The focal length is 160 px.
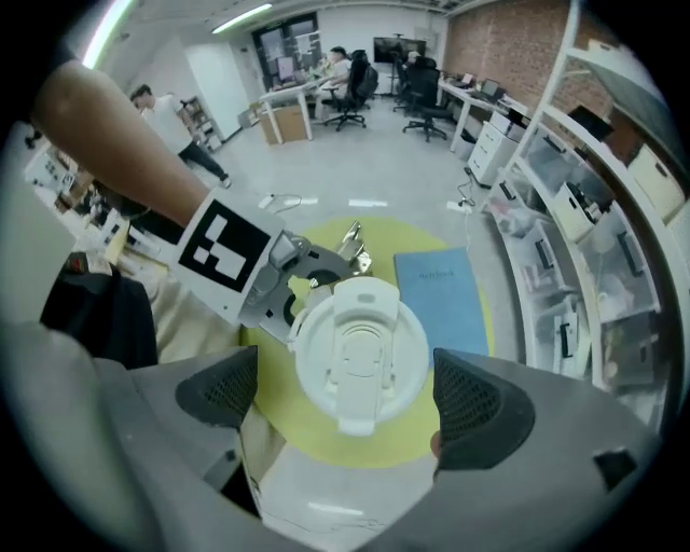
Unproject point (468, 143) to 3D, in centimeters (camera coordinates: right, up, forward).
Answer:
(151.2, 158.4, 138.5)

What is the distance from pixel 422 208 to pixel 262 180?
1.825 meters

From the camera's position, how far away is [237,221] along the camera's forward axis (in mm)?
113

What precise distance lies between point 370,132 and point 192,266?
293.0 centimetres

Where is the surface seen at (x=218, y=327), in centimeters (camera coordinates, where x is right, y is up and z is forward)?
(-24.4, -10.4, 26.3)

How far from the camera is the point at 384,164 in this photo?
5.248ft

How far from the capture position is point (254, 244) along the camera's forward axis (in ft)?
0.404

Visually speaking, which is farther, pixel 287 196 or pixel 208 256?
pixel 287 196

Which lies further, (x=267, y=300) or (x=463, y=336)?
(x=463, y=336)

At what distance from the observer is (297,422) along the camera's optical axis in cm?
23.0

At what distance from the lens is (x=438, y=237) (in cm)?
115.1

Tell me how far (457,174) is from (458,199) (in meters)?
0.491

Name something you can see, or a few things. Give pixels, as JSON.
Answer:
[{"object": "white flip-top lid", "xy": [360, 357]}]

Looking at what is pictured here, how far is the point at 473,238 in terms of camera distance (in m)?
1.106

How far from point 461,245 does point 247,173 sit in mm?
2664

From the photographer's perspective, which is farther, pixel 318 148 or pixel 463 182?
pixel 318 148

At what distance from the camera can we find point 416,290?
0.958ft

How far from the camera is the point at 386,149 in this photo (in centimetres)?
174.7
